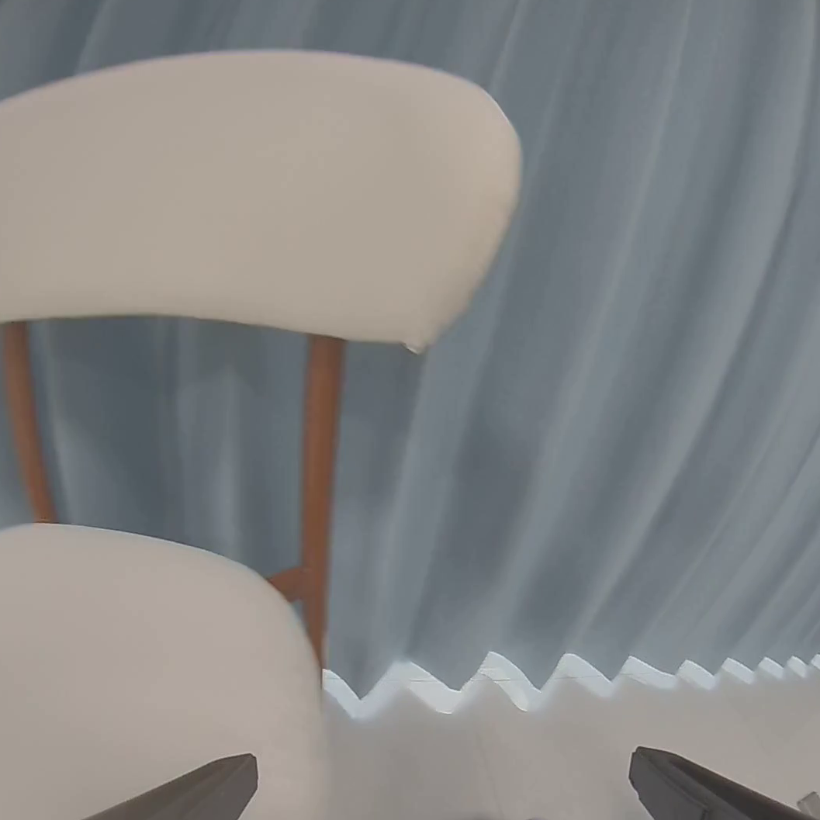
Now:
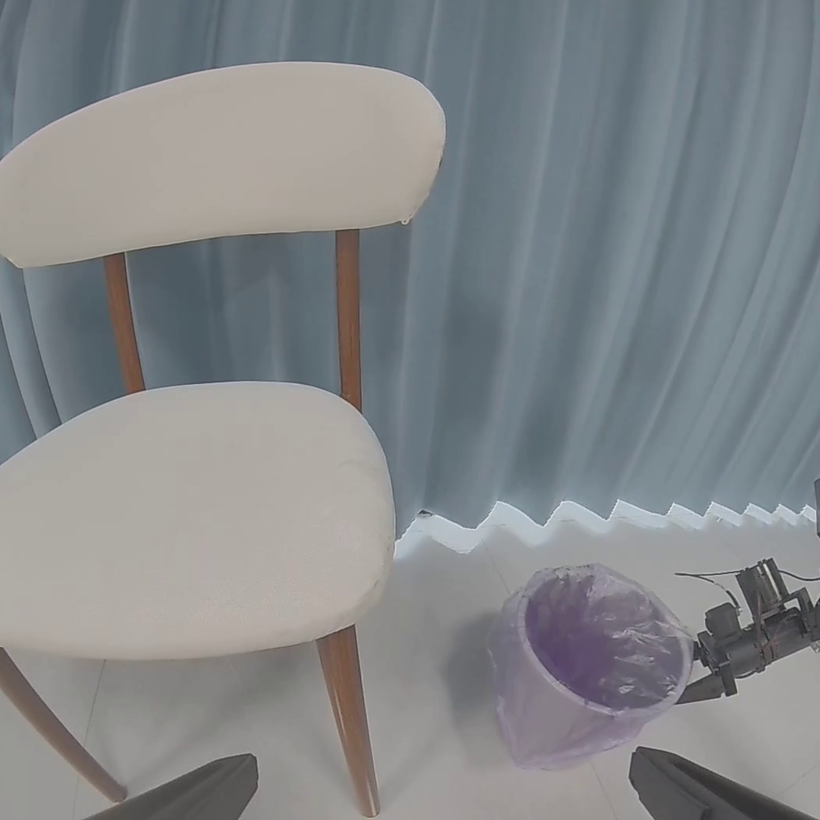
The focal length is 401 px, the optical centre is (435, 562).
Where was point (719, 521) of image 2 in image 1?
[730, 678]
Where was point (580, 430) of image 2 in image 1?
[602, 591]
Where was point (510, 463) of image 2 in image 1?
[513, 615]
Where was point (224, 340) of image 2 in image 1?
[172, 444]
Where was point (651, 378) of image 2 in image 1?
[689, 532]
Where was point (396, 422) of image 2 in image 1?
[381, 568]
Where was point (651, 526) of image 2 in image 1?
[659, 685]
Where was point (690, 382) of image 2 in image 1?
[730, 540]
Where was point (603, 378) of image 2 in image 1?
[638, 536]
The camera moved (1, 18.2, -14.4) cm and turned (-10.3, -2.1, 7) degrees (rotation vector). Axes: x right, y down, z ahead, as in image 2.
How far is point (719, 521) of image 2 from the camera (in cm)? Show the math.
Match in image 1: (730, 678)
Lens distortion: too large to triangulate
Depth by eye ≈ 114.0 cm
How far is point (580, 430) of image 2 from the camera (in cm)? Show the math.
Match in image 1: (602, 591)
Lens distortion: too large to triangulate
Depth by eye ≈ 85.4 cm
